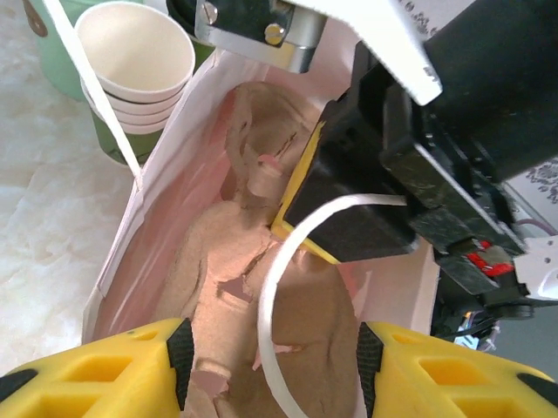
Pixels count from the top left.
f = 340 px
> Quick check: how far is point (450, 24) from point (513, 76), in millimetres? Leave out the unit.
29
> Which one is more in the foreground, point (114, 20) or point (450, 24)?
point (450, 24)
> what depth is point (98, 366) at
[millimetres] Leave out the unit.
72
> Need depth of point (513, 76) from the camera. [millimetres] Leave out the unit.
93
> Point (23, 321) and point (382, 104): which of them is farther from the lens?
point (23, 321)
> Tell me the distance from the viewpoint to point (466, 391). [millimetres] Leave out the unit.
59
